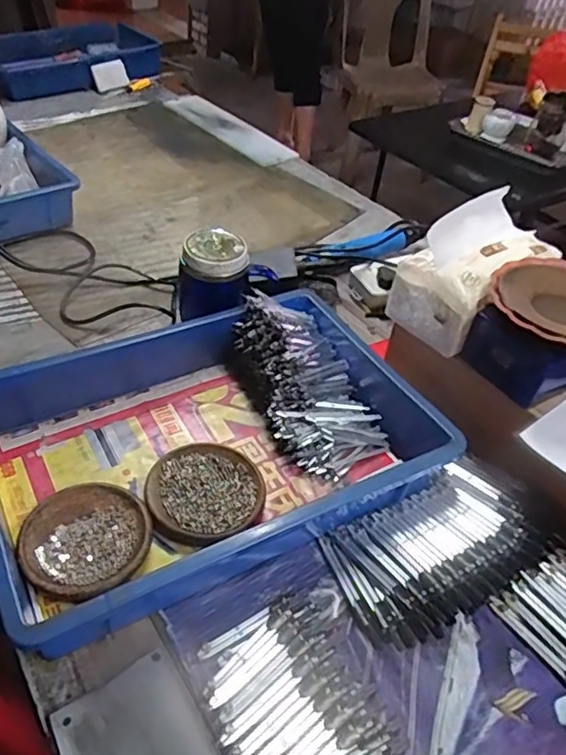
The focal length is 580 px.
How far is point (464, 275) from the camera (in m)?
0.574
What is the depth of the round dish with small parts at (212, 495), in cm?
57.9
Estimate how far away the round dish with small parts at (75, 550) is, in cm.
53.2
